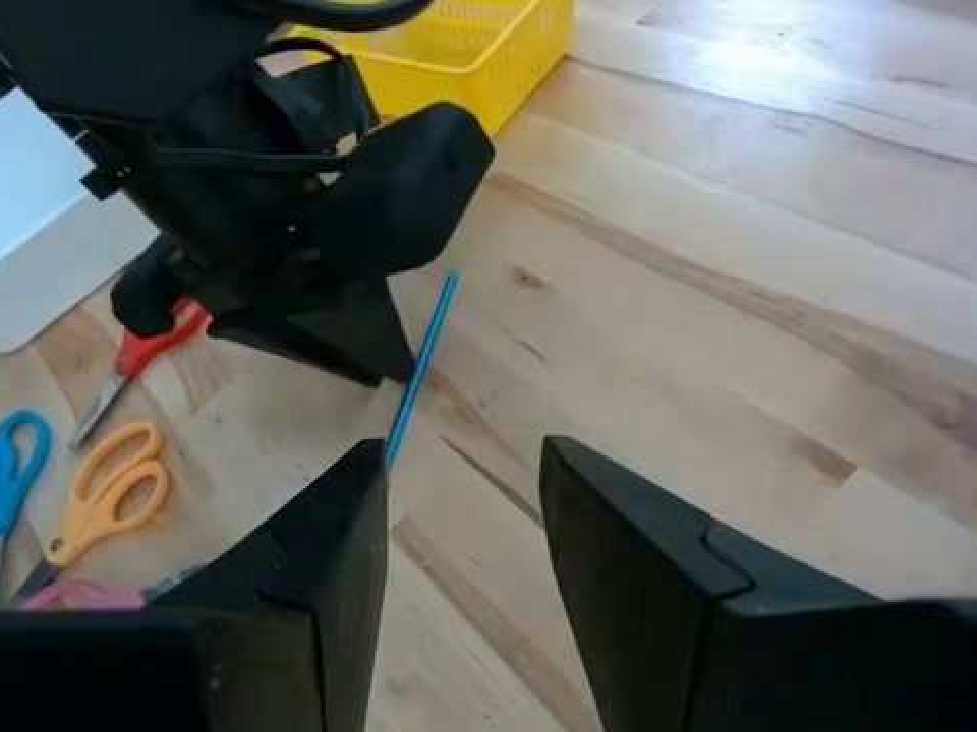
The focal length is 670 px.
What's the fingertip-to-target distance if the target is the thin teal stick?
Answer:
9 in.
